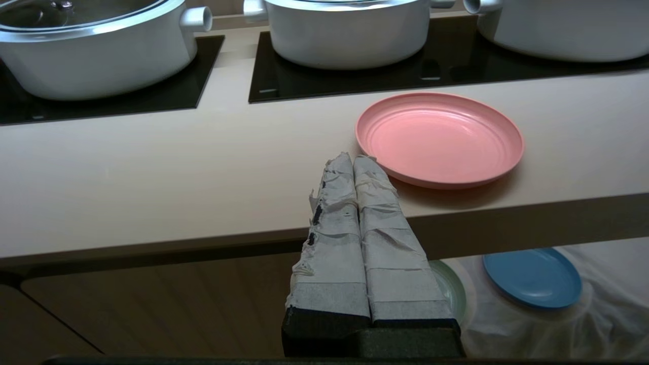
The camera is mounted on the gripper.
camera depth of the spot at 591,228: 388 millimetres.
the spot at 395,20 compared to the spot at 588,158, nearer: The spot at 588,158.
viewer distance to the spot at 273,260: 352 millimetres.
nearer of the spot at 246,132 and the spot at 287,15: The spot at 246,132.
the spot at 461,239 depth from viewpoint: 366 millimetres.
